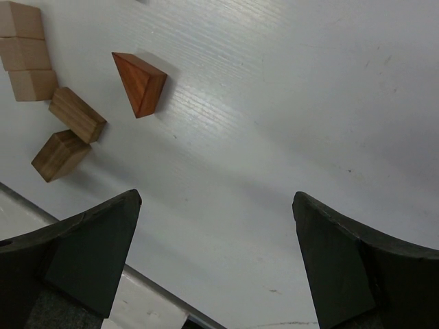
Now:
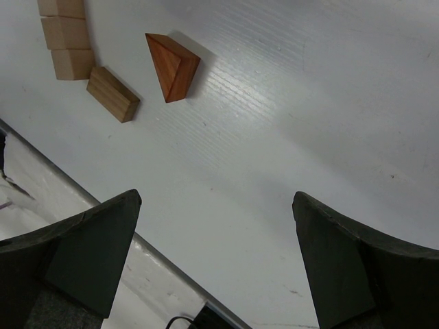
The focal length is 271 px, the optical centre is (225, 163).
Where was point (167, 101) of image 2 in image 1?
[137, 116]
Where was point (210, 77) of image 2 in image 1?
[177, 91]
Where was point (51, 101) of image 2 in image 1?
[8, 124]
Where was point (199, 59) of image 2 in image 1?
[166, 75]
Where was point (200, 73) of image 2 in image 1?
[168, 89]
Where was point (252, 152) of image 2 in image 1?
[222, 160]
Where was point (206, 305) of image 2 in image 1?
[189, 318]
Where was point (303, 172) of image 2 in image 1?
[272, 174]
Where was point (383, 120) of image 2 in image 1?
[337, 121]
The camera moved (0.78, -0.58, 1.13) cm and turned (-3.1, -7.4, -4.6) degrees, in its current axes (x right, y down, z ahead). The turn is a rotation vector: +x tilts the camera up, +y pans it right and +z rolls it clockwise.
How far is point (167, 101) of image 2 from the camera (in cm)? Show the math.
In image 1: (137, 116)
Lens distortion: small
Without the rotation = (137, 116) rotated by (3.1, 7.4, 4.6) degrees = (178, 97)
Shift in x = 178 − 167 = 11 px
Pixels from centre = 178 − 225 = -47 px
Depth = (focal length × move right − pixels from centre × move ahead) / shift = (271 × 0.78 − (-47) × 1.13) / 11 = (211.38 − (-53.11)) / 11 = 264.49 / 11 = 24.0 cm
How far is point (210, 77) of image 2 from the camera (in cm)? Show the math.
In image 1: (177, 91)
Lens distortion: small
Without the rotation = (177, 91) rotated by (3.1, 7.4, 4.6) degrees = (218, 74)
Shift in x = 218 − 210 = 8 px, too small to triangulate
Depth by eye ≈ 24.1 cm
